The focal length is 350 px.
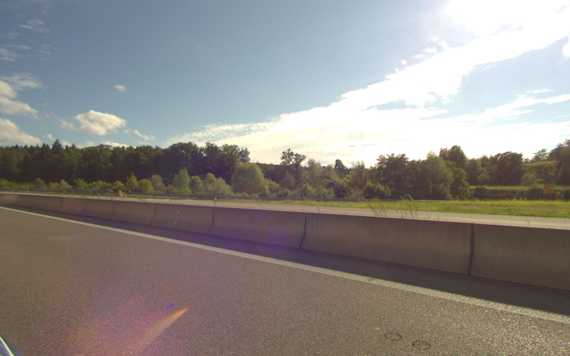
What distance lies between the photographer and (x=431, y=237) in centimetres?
613

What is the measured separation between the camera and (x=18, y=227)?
44.6 feet

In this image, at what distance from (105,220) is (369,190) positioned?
45.6 metres

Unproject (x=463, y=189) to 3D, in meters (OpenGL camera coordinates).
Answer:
(34.76, -2.19, -68.01)

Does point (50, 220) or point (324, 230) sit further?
point (50, 220)

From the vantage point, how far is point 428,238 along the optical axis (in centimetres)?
612

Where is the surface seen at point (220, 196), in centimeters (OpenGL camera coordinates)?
(-910, -255, -4946)

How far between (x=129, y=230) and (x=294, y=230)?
680 centimetres

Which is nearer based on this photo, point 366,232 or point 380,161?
point 366,232

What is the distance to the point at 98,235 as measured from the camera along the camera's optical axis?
430 inches

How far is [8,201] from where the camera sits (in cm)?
2883

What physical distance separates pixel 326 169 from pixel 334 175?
208 centimetres

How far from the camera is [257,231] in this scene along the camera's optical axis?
896 cm

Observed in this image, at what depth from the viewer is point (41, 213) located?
20.4m

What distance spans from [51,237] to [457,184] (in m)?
68.8

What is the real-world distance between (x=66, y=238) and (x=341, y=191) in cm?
6023

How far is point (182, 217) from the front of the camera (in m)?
11.4

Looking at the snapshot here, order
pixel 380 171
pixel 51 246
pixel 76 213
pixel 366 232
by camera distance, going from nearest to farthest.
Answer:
pixel 366 232 → pixel 51 246 → pixel 76 213 → pixel 380 171

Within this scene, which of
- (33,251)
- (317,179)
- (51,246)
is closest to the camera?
(33,251)

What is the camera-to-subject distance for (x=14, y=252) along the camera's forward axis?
8.14 metres

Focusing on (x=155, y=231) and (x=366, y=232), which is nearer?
(x=366, y=232)

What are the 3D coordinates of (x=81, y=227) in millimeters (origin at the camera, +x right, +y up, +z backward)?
(-7576, -1803, -13108)

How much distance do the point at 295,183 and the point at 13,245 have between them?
2437 inches
